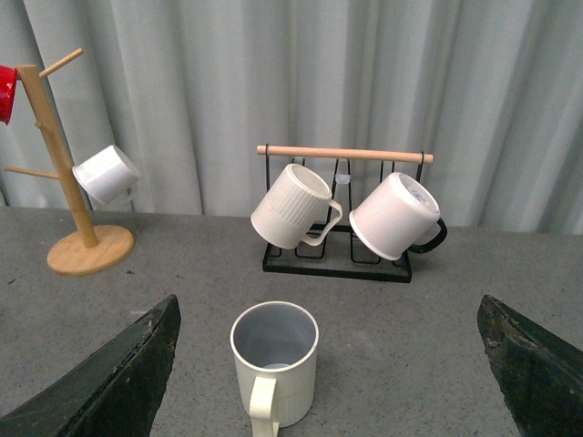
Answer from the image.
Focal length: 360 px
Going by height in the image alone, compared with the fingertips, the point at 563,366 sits lower.
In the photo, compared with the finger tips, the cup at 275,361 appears lower.
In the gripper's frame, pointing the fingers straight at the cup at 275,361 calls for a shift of 3 cm to the left and 28 cm down.
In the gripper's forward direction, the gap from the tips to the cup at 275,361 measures 20 cm.
